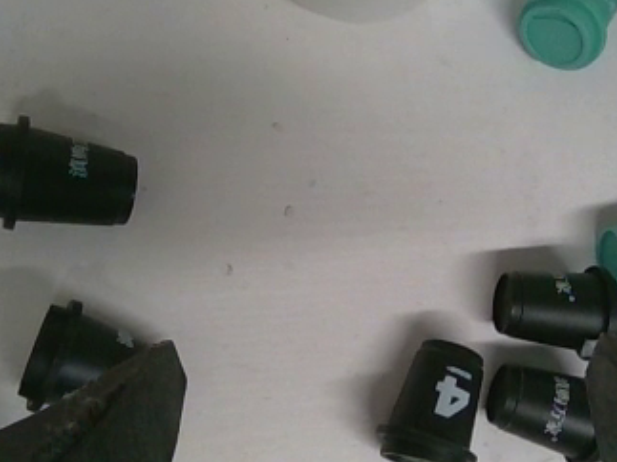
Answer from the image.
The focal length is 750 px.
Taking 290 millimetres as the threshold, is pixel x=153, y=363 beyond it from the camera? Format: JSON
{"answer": false}

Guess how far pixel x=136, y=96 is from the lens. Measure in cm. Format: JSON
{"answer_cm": 27.3}

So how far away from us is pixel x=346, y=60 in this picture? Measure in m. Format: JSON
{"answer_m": 0.294}

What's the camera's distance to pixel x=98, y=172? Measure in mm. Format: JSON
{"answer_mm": 240}

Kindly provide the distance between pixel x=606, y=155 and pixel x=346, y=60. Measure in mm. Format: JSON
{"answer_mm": 121}

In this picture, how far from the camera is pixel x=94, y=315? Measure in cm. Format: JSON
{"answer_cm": 26.0}

